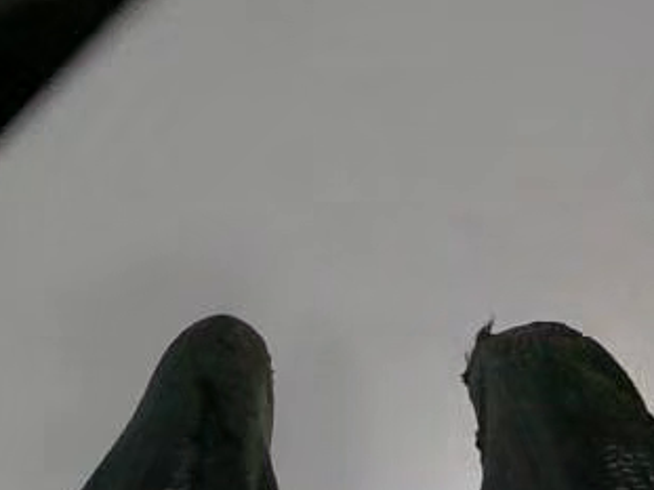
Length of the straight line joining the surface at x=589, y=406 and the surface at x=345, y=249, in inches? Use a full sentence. The surface at x=589, y=406 and the surface at x=345, y=249 sit about 7.0 in from each other.
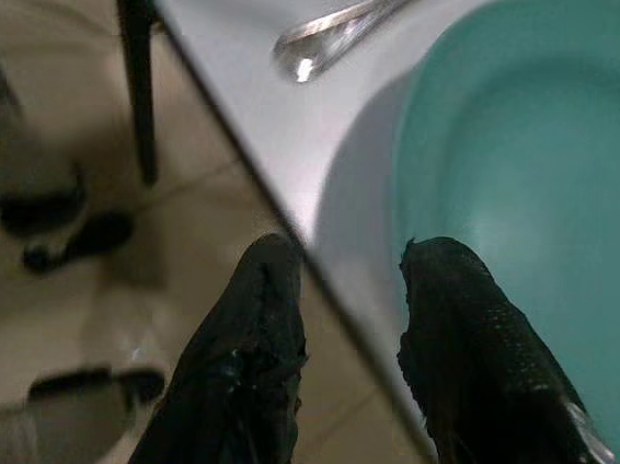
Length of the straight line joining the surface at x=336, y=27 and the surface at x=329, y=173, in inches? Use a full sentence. The surface at x=336, y=27 and the surface at x=329, y=173 sit about 2.4 in from each other.
